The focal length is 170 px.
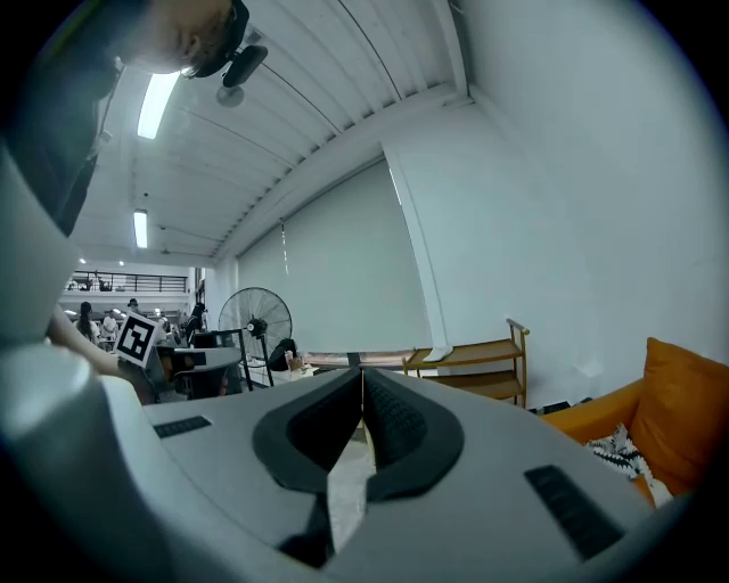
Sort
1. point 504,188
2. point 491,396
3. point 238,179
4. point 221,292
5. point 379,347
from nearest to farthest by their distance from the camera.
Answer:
1. point 491,396
2. point 504,188
3. point 379,347
4. point 238,179
5. point 221,292

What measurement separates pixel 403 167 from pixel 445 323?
1.325m

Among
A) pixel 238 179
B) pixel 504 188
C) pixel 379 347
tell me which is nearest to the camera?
pixel 504 188

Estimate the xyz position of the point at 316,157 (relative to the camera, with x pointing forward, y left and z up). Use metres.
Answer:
(1.697, 0.583, 1.518)

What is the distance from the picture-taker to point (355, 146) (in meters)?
1.502

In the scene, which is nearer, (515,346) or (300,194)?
(515,346)

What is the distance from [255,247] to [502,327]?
3.602 metres

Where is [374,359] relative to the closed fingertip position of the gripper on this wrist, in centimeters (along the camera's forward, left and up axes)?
(159.9, -9.1, -68.8)

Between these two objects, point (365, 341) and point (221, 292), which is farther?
point (221, 292)

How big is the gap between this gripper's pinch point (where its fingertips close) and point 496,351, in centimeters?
102.9

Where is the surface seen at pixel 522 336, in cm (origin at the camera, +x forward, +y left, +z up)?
(67.0, -77.8, -24.4)

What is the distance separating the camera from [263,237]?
2.677 meters

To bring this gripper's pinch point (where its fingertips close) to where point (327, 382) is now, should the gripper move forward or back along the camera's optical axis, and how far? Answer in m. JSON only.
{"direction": "back", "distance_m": 0.020}

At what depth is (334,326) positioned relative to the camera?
1.847 m

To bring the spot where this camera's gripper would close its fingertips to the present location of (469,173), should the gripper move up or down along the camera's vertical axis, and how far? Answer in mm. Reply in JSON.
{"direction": "up", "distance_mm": 910}

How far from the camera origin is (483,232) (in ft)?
3.340

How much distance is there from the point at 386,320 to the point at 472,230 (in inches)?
39.89

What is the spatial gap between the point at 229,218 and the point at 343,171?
7.336 feet

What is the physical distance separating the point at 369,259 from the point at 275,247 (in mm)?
1699

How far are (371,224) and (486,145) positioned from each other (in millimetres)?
1232

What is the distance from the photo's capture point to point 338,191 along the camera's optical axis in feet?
6.143

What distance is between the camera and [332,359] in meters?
1.974

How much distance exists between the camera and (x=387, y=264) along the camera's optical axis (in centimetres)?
155.8

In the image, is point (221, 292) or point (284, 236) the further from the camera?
point (221, 292)

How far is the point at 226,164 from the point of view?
1480 mm

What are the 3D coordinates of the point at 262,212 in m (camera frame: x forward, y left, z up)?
(2.238, 1.545, 1.126)

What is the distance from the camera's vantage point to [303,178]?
70.93 inches
